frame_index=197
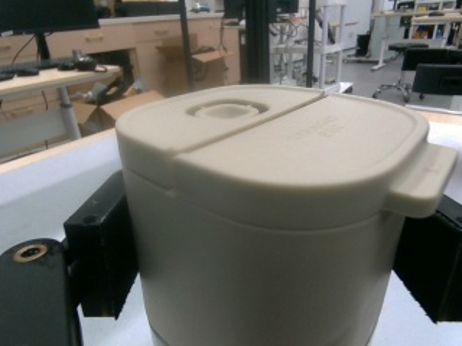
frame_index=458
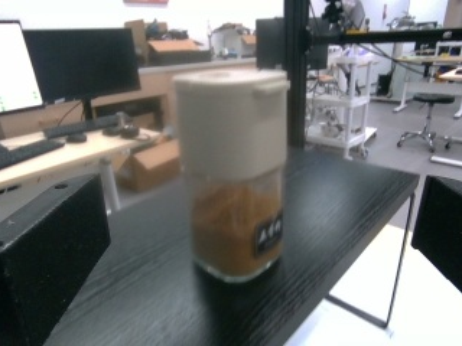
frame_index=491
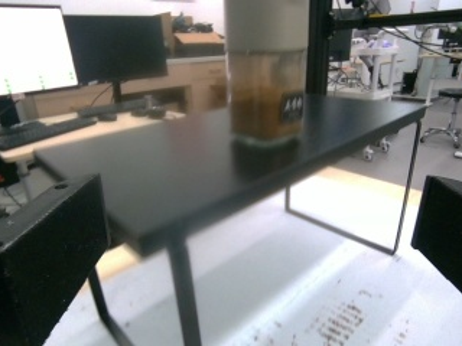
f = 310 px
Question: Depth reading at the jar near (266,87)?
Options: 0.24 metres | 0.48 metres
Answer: 0.24 metres

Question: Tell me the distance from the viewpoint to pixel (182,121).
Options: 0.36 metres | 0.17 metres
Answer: 0.36 metres

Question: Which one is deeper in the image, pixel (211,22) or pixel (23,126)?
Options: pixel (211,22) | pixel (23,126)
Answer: pixel (211,22)

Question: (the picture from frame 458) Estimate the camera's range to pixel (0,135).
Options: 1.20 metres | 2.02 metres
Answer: 2.02 metres

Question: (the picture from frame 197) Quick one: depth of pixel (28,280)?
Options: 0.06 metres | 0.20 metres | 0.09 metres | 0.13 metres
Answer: 0.06 metres

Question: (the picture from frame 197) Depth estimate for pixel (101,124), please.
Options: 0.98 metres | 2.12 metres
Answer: 2.12 metres

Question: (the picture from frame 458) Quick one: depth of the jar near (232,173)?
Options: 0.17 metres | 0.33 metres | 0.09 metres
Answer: 0.17 metres

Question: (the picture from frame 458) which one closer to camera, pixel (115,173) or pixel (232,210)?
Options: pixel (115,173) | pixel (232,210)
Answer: pixel (232,210)

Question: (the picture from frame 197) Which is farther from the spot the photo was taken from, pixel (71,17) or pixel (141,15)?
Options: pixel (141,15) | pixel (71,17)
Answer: pixel (141,15)

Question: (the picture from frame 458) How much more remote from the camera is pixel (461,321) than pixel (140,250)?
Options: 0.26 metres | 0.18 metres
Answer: 0.18 metres

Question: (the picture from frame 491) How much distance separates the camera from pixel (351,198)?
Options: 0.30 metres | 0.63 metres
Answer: 0.63 metres

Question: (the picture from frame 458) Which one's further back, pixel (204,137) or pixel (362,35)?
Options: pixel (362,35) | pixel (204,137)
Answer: pixel (362,35)

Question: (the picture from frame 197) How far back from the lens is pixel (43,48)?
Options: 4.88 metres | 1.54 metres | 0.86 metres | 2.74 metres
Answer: 1.54 metres

